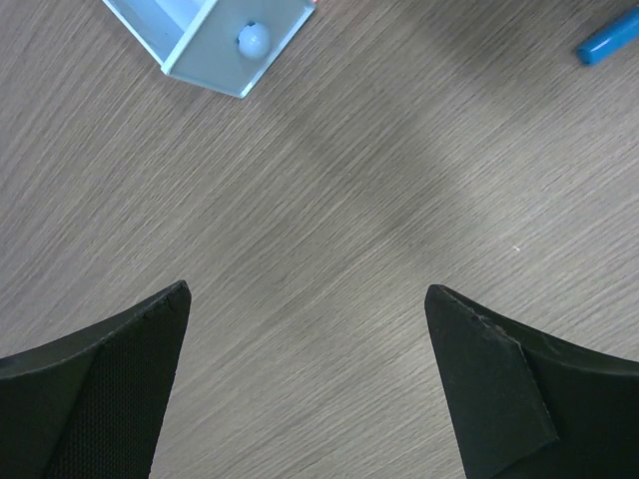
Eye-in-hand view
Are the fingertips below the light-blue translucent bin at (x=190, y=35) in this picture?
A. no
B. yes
B
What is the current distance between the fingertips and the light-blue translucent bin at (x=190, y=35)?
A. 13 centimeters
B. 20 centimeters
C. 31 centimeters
A
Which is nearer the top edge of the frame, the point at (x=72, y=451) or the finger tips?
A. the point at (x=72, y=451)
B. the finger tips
B
